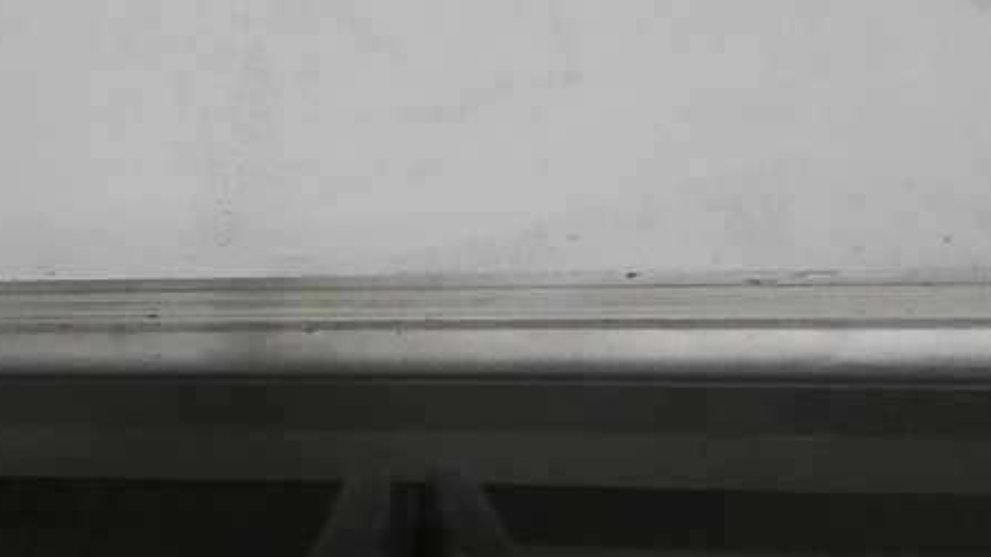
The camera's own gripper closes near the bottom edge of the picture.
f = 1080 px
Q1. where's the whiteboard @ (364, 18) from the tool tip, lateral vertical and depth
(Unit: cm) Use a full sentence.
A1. Relative to the jaws and in their own frame, the whiteboard @ (364, 18) is 1cm left, 4cm up and 12cm forward.

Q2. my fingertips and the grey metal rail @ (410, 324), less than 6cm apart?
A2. no

